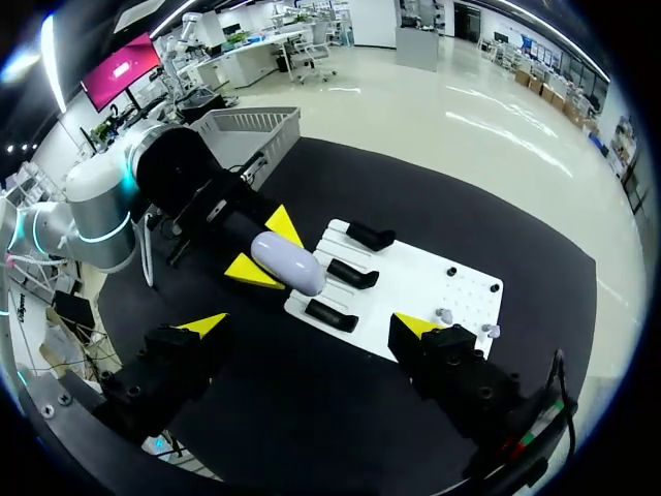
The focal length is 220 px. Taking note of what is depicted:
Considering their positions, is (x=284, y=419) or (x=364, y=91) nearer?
(x=284, y=419)

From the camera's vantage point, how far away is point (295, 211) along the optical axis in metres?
0.366

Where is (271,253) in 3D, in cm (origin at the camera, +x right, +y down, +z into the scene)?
(-2.7, 0.7, 12.6)

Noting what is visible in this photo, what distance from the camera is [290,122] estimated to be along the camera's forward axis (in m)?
0.413

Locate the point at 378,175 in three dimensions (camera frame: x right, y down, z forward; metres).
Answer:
(0.110, -0.121, 0.377)

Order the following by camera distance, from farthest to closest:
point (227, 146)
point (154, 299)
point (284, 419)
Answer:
point (227, 146)
point (154, 299)
point (284, 419)

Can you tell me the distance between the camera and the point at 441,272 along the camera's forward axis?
270 millimetres

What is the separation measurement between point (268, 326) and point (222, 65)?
14.326 ft

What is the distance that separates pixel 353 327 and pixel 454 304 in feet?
0.482

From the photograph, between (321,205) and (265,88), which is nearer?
(321,205)

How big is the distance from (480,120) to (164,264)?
2.778 meters

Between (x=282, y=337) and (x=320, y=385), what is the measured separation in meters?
0.083

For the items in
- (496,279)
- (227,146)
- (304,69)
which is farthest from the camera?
(304,69)

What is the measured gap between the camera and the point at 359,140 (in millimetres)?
1632

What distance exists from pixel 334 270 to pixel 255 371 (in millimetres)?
177

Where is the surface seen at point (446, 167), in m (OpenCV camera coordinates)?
(0.946, -0.542, 1.346)

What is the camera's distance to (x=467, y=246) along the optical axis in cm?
28.2

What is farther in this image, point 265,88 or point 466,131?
point 265,88

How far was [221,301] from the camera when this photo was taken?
12.13 inches

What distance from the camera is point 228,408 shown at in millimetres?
224

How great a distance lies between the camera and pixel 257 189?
40.9 cm

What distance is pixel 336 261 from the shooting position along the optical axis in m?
0.279

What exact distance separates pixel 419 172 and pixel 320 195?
0.194 meters
